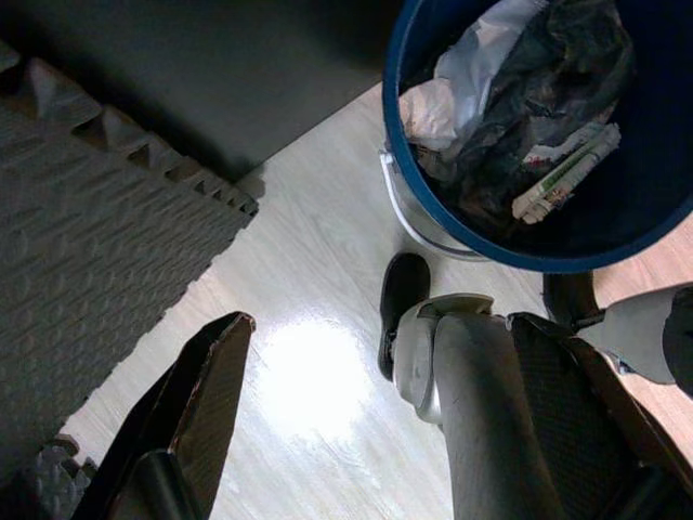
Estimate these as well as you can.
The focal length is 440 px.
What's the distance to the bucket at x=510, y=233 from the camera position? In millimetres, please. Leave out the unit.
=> 493
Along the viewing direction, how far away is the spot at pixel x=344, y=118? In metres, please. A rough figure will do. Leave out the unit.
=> 0.62
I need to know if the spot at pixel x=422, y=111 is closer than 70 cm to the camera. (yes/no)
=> yes
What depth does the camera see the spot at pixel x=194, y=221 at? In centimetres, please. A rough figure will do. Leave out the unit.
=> 45
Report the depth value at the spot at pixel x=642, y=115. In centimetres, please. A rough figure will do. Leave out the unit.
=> 45
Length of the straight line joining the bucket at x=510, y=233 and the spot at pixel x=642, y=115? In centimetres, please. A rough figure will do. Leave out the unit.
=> 17
